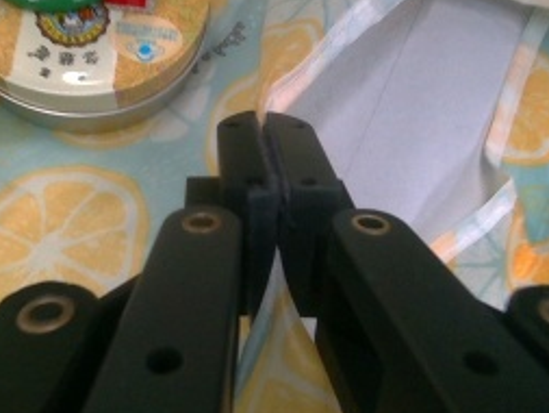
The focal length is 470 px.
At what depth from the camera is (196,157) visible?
143 mm

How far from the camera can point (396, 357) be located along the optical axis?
0.173 feet

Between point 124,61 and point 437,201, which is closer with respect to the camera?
point 124,61

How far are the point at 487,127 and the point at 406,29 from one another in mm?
46

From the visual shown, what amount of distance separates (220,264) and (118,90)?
0.074 metres

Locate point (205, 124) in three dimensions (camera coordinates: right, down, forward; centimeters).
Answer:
(-2.2, -2.6, 14.7)

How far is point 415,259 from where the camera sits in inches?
2.54

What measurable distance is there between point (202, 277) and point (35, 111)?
0.089m

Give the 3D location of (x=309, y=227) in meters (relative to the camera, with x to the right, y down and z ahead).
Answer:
(0.006, 0.003, 0.080)

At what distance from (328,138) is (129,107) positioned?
65 mm

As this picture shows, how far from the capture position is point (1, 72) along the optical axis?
0.111 metres

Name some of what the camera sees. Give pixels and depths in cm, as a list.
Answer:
- round gold tin [83,44]: 11.9 cm

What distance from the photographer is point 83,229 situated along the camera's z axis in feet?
0.416

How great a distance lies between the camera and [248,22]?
0.531 feet

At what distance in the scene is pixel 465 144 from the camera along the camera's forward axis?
17.3 cm

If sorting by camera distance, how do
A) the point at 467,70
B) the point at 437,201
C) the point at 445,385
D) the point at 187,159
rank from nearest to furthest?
the point at 445,385, the point at 187,159, the point at 437,201, the point at 467,70

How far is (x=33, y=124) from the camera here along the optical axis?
13.1 cm

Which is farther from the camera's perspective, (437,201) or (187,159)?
(437,201)
